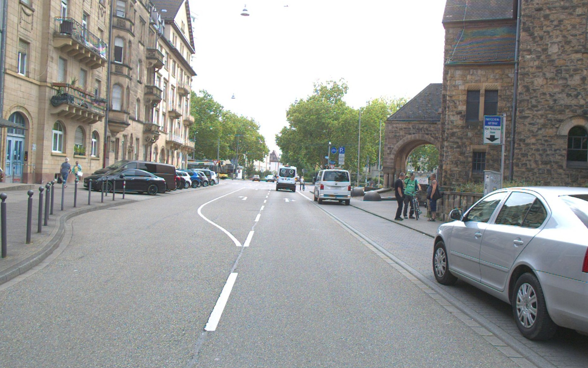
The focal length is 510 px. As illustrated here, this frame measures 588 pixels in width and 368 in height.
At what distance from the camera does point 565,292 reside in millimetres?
4509

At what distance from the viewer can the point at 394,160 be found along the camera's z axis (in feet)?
161

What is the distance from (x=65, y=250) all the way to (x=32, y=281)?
9.19 feet

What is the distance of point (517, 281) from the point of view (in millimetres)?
5366

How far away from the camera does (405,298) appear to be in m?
6.56

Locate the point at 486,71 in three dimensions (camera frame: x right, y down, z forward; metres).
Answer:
(9.14, -5.10, 24.16)

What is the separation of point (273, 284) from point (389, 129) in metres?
43.1

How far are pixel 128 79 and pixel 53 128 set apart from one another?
13217 millimetres

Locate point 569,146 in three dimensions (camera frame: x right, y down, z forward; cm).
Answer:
(1391, -178, 2575)

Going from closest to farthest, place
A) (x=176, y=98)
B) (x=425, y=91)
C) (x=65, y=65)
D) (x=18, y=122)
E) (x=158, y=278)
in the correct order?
1. (x=158, y=278)
2. (x=18, y=122)
3. (x=65, y=65)
4. (x=425, y=91)
5. (x=176, y=98)

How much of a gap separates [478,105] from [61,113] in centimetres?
2366

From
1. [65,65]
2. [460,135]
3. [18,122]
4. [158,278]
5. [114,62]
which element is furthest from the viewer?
[114,62]

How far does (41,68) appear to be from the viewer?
29099 mm

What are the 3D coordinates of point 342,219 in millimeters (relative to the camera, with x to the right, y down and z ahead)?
(1734, 1199, 18306)

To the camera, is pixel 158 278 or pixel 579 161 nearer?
pixel 158 278

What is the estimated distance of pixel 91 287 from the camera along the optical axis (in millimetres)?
6677

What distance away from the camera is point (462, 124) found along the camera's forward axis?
2463 cm

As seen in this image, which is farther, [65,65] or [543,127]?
[65,65]

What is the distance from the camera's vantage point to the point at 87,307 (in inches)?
224

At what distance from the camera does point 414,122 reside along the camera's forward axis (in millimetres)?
47806

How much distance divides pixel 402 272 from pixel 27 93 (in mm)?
25891

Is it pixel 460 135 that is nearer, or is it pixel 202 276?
pixel 202 276

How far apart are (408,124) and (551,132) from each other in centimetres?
2725
